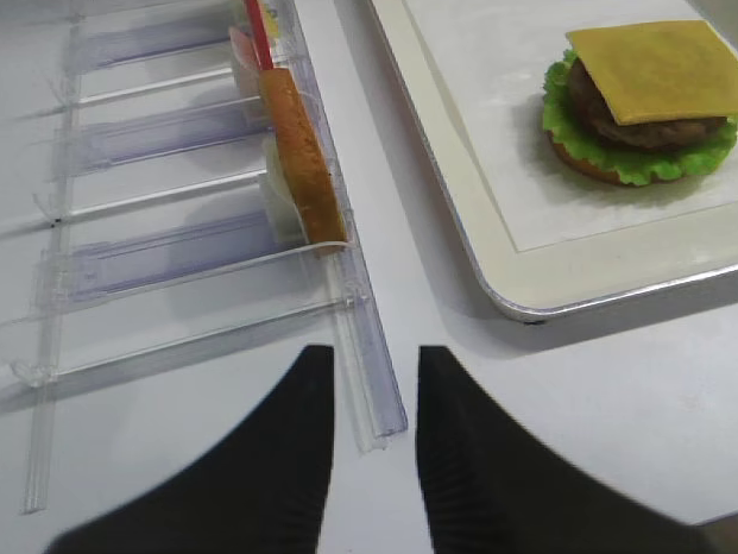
| Distance (the point at 404,313, the point at 542,367) (metres) | 0.076 |
| distance camera to the point at 477,545 (metres) | 0.066 |
| closer one (the point at 542,367, the point at 251,244) | point at 542,367 |
| depth to the point at 404,313 (metres) | 0.317 |
